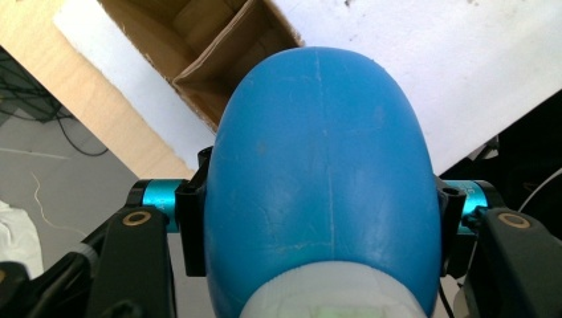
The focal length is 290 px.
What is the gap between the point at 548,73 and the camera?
0.35m

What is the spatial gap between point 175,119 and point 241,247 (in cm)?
37.3

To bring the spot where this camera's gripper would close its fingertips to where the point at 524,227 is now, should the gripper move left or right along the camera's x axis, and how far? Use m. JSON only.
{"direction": "right", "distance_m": 0.048}

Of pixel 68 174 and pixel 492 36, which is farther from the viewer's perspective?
pixel 68 174

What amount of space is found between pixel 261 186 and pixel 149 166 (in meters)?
0.41

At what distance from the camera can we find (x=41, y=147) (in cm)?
119.6

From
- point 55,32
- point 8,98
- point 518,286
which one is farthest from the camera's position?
point 8,98

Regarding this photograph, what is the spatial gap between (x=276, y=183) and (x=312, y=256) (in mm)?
18

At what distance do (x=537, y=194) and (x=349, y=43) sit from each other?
428mm

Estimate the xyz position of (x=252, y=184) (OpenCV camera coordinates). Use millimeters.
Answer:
(-7, 6, 68)

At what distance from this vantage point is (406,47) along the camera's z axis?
1.169 ft

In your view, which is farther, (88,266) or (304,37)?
(304,37)

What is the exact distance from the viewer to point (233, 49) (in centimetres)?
29.5

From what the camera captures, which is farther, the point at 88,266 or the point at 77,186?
the point at 77,186

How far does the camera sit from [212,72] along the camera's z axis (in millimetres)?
295

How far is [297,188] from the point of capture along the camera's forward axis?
0.215 feet

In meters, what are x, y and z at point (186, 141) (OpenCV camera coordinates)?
(-0.135, -0.026, 0.410)

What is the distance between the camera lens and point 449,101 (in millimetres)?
371

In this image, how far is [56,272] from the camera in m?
0.06

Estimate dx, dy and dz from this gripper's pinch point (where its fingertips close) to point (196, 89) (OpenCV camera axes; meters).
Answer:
(-0.086, -0.070, 0.146)

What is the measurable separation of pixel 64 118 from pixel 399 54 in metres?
1.30

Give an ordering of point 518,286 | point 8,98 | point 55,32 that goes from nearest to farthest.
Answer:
point 518,286 < point 55,32 < point 8,98

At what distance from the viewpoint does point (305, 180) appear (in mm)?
66

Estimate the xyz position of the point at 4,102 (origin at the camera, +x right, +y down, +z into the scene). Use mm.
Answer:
(-1110, -227, 1148)

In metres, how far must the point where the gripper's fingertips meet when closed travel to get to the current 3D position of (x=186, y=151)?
0.34

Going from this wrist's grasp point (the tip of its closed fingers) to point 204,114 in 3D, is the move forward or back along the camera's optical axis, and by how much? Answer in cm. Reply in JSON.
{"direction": "forward", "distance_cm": 12.0}

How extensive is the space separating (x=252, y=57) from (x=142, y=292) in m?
0.36
